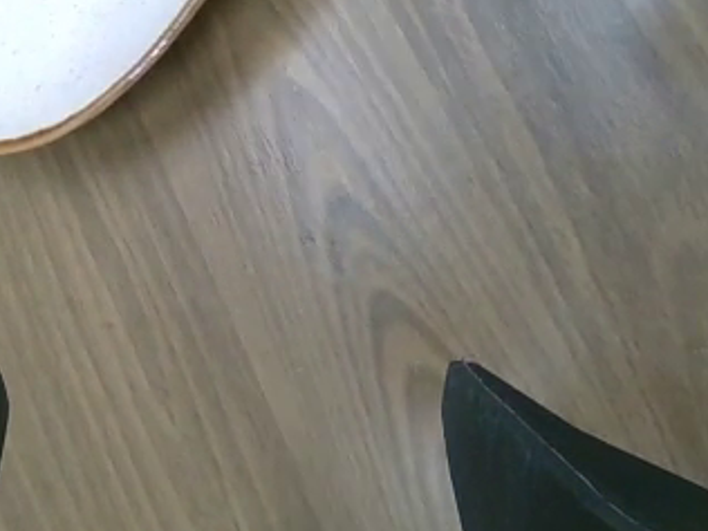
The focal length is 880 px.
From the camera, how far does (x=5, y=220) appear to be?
27.6cm

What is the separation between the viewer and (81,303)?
266 mm

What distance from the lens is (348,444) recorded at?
0.235 metres

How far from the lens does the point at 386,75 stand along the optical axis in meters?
0.227

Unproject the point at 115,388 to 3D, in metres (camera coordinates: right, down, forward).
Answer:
(-0.073, 0.038, 0.263)

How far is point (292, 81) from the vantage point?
237 millimetres

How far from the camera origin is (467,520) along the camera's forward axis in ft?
0.448

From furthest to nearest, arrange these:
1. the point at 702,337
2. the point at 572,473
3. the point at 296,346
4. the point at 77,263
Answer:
1. the point at 77,263
2. the point at 296,346
3. the point at 702,337
4. the point at 572,473

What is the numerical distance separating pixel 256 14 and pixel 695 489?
183 millimetres

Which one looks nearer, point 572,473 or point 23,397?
point 572,473

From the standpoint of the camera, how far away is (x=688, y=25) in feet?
0.661

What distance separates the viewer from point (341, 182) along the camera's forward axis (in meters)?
0.233

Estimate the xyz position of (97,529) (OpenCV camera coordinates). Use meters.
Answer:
(-0.080, 0.083, 0.267)

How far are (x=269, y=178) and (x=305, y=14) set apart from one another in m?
0.044

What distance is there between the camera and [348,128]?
231 mm

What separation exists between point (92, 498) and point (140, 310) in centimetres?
6.3

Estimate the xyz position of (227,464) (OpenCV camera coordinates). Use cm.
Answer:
(-3.6, 5.7, 24.9)

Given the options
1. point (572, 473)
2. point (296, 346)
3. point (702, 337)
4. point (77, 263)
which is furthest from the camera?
point (77, 263)

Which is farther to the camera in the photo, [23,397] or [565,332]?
[23,397]

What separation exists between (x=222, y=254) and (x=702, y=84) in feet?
0.417

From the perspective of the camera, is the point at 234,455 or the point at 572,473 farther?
the point at 234,455

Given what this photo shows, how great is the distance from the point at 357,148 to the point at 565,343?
2.79 inches

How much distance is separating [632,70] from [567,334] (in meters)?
0.062
